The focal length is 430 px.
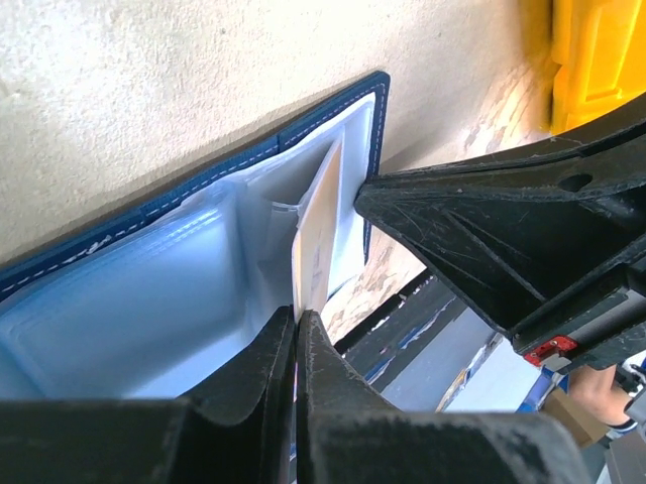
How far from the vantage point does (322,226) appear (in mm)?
159

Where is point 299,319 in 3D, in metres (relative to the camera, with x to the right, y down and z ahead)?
(-0.007, 0.023, 0.131)

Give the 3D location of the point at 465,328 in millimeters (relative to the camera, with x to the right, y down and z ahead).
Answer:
(177, 107, 535)

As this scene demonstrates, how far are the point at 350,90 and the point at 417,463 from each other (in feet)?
0.44

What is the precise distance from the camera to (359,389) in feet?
0.27

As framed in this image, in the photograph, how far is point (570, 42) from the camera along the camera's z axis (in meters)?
0.22

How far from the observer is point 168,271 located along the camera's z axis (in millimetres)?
123

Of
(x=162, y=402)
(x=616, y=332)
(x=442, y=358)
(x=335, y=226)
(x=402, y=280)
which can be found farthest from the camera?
(x=442, y=358)

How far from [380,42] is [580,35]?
125mm

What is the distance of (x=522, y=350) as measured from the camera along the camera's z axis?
16.1 centimetres

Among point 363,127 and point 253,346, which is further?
point 363,127

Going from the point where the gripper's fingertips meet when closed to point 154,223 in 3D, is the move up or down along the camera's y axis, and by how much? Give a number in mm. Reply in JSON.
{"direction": "up", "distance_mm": 31}

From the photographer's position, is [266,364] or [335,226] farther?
[335,226]

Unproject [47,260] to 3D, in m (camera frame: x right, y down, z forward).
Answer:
(-0.062, 0.004, 0.097)

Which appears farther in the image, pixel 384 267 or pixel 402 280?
pixel 402 280

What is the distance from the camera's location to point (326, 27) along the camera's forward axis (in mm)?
127

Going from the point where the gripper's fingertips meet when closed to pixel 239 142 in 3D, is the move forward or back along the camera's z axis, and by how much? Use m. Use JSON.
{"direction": "back", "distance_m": 0.024}

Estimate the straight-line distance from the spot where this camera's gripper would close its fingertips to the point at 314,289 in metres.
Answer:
0.02

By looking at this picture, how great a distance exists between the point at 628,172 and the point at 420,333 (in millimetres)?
268

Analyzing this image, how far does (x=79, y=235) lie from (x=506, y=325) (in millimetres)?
148

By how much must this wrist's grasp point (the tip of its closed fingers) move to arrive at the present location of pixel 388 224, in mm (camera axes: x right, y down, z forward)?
(35, -33, 31)

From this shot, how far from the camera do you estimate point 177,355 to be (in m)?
0.14

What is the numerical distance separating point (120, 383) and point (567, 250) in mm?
154

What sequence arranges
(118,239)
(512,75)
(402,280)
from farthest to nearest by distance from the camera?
(402,280)
(512,75)
(118,239)

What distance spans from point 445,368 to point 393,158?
454 mm

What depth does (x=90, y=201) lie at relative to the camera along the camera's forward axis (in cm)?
10.0

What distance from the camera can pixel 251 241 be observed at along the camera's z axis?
0.14m
